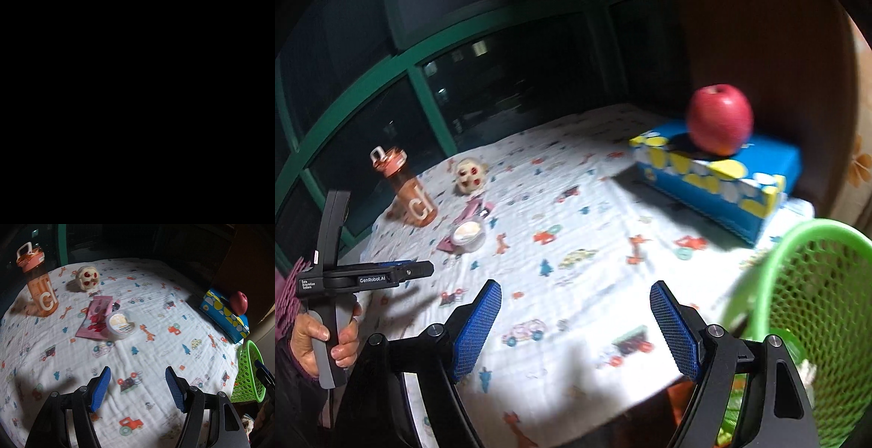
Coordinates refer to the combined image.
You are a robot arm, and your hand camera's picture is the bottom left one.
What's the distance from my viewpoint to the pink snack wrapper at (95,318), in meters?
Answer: ~0.236 m
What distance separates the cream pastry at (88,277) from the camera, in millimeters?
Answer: ~258 mm
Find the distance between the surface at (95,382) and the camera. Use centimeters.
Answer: ~8.5 cm
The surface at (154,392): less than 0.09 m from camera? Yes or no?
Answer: No
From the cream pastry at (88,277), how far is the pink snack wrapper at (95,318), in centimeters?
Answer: ~15.2 cm
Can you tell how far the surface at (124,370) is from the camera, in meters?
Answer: ~0.195 m
